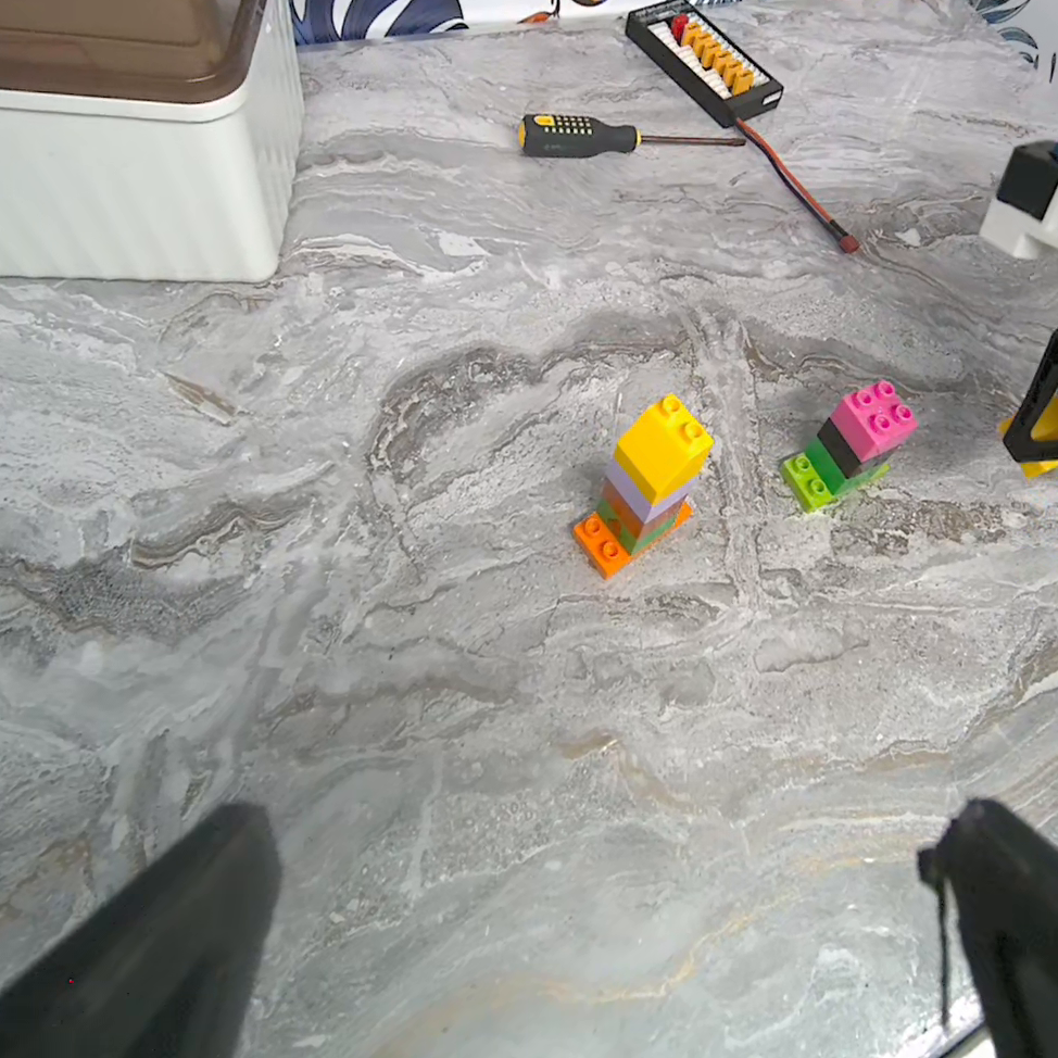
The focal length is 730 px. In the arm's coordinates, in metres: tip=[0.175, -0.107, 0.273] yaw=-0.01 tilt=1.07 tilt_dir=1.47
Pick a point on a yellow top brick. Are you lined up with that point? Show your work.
Yellow top brick: pixel (663, 452)
Going straight down, the gripper lands at: (508, 922)
Error right in the picture ≈ 0.052 m
Error up in the picture ≈ 0.171 m
Picture right, in the arm's axes = (cos(yaw), sin(yaw)) = (cos(-0.01), sin(-0.01)) = (1.000, -0.010)
Picture up, in the arm's axes = (-sin(yaw), cos(yaw)) = (0.010, 1.000)
Move = error right × picture right + error up × picture up = 0.052 × (1.000, -0.010) + 0.171 × (0.010, 1.000) = (0.054, 0.170) m
Goal = tip + move = (0.175, -0.107) + (0.054, 0.170) = (0.229, 0.063) m
Distance to move = √(0.054² + 0.170²) = 0.178 m
Lined up (within 0.02 m)? 0.178 ≥ 0.02, so no
